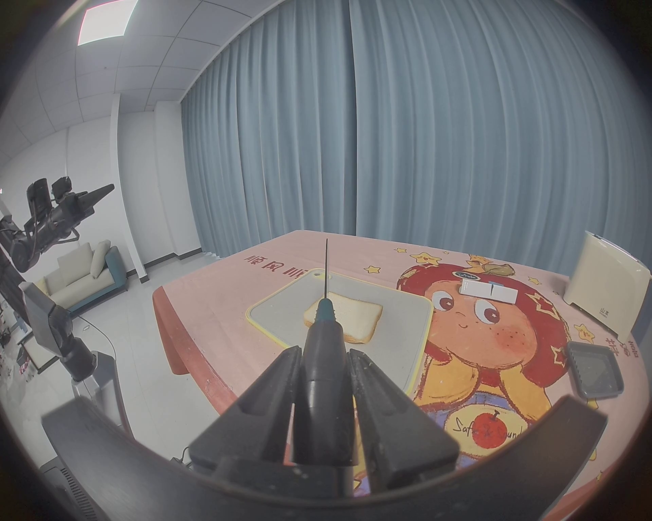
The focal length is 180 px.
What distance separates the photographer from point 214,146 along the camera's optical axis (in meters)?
1.596

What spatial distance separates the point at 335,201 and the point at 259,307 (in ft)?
3.210

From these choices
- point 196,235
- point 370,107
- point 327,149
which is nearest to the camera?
point 370,107

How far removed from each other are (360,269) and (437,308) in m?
0.188

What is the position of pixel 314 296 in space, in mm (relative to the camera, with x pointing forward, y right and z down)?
(304, -19, 64)

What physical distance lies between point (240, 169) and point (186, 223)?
1.865 m

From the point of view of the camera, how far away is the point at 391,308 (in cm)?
26.3

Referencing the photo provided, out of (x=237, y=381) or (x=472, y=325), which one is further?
(x=472, y=325)

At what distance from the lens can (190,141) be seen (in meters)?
1.867

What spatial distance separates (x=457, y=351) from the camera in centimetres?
17.5

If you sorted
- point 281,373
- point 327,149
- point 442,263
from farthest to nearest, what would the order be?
point 327,149 → point 442,263 → point 281,373

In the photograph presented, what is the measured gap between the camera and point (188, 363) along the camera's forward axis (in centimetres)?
17.1

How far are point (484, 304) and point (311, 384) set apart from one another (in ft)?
1.096

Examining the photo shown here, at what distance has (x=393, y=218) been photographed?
0.968 m

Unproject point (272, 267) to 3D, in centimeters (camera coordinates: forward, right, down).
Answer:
(42.6, -13.1, 1.7)

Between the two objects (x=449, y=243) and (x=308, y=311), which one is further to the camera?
(x=449, y=243)

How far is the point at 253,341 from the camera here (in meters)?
0.215

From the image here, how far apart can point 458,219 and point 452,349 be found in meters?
0.889

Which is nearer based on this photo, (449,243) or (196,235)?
(449,243)

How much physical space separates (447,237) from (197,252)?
11.657 feet

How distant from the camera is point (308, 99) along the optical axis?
92.2 centimetres

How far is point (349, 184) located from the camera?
102.2cm

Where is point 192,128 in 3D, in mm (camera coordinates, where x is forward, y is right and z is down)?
(1732, -1877, -1867)
